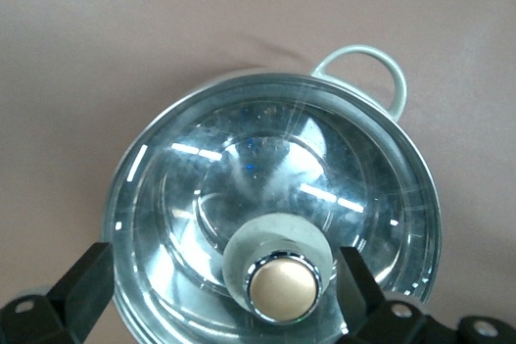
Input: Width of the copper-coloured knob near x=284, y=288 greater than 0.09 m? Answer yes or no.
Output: no
